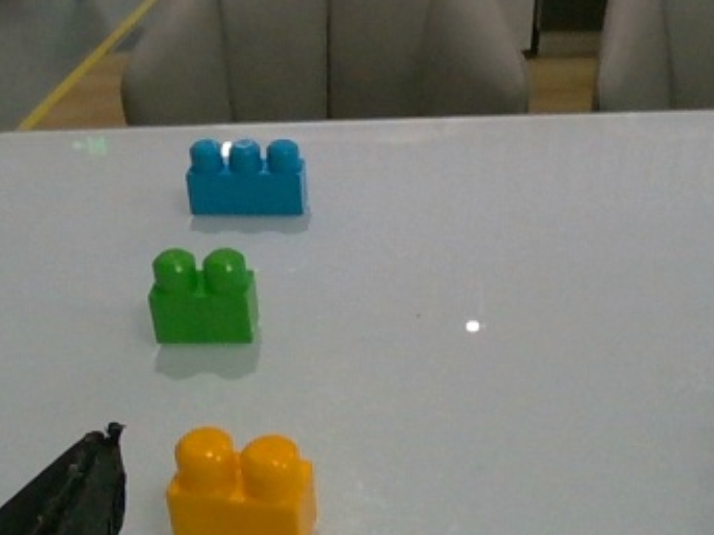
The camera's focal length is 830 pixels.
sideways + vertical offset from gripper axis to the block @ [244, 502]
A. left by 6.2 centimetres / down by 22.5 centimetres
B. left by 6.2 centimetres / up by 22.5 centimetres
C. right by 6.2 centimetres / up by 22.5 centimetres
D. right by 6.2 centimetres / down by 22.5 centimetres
A
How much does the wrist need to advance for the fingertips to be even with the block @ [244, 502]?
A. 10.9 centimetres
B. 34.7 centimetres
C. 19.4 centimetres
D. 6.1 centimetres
C
